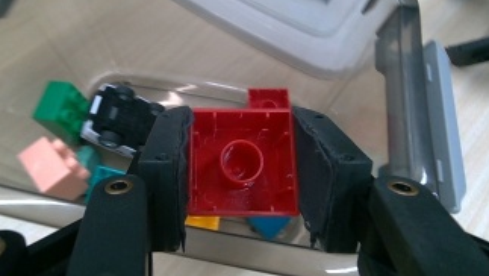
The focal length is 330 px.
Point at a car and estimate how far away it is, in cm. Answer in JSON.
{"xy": [117, 126], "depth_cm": 22.7}
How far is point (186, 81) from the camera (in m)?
0.297
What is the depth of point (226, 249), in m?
0.113
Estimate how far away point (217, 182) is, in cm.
10.5
